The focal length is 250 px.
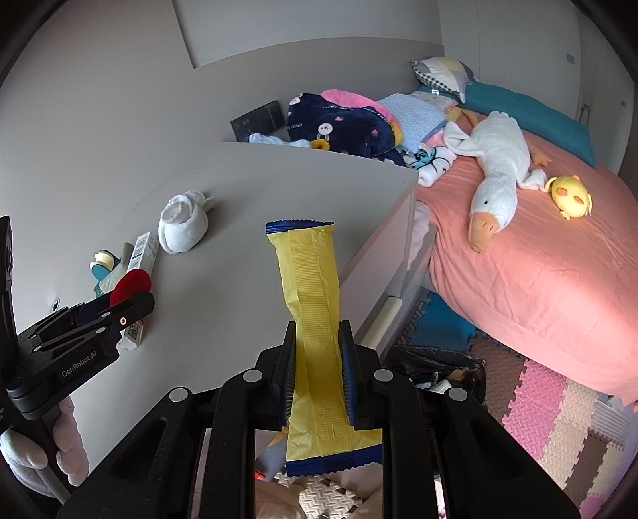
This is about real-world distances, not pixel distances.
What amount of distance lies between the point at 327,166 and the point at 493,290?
2.132 feet

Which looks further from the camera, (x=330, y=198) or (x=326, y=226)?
(x=330, y=198)

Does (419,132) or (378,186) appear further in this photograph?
(419,132)

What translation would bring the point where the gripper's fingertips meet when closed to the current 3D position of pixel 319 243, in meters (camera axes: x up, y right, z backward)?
(0.050, -0.001, -0.008)

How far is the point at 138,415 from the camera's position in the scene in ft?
0.502

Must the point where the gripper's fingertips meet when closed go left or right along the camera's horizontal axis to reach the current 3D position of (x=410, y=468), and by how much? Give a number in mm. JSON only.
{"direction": "right", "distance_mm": 20}

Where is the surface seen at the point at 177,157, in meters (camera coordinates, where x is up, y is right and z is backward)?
(0.260, -0.331, -0.462)

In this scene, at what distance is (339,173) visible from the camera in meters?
0.319

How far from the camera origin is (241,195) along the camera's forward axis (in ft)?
1.089

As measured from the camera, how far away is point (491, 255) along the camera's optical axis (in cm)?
57.2

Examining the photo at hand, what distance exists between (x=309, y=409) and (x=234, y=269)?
18.4 cm

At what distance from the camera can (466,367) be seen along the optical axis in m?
0.628

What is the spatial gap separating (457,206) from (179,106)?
2.542 ft

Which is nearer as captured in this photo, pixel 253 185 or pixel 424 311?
pixel 253 185

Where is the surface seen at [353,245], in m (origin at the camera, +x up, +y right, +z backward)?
(0.022, 0.033, -0.235)

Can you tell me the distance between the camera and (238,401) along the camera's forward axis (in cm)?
6.3

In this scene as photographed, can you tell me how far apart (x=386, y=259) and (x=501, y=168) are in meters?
0.632

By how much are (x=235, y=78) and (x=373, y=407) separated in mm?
701

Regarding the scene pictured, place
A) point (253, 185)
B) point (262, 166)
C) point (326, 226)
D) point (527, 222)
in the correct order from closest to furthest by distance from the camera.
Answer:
point (326, 226) → point (253, 185) → point (262, 166) → point (527, 222)

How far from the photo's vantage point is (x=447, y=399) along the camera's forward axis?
0.062 metres

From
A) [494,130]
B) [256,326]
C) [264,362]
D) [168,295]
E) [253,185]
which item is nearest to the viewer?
[264,362]

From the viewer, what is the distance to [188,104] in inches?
16.23

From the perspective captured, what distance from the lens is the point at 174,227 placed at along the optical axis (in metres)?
0.241

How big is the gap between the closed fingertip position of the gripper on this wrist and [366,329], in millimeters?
403

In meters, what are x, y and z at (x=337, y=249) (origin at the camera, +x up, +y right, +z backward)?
(0.019, 0.018, -0.235)

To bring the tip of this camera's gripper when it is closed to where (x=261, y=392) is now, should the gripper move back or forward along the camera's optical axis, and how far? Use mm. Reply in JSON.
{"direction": "back", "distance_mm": 56}

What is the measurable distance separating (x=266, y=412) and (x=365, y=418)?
0.030 m
